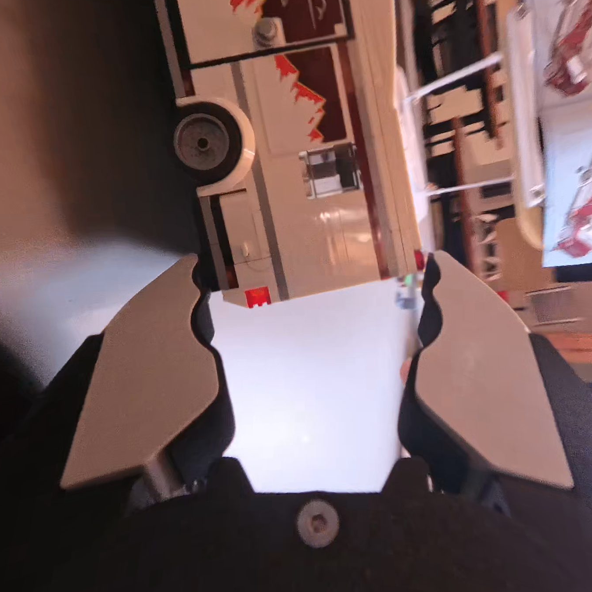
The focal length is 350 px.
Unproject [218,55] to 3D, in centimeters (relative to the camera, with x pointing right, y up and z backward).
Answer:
(-2.4, 7.6, -10.8)

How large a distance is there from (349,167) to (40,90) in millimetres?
105

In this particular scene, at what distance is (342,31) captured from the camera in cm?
10.6

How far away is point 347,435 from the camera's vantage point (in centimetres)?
28.6

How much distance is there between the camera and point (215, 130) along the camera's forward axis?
10.8 cm

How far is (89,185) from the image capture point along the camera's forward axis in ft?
0.426

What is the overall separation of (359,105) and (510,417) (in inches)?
3.85

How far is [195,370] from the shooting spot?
8.1 centimetres

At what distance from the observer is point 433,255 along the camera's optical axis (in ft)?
0.382

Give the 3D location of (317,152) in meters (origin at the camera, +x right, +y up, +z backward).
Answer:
(0.007, 0.047, -0.112)

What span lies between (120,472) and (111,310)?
85 mm

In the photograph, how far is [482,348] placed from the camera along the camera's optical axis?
81mm

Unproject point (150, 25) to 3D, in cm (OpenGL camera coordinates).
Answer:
(-6.4, 12.1, -15.3)

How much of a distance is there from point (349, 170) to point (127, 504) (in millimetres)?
102

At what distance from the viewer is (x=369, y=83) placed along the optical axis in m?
0.109

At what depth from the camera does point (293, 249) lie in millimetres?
116

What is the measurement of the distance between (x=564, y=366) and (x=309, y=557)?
67 millimetres
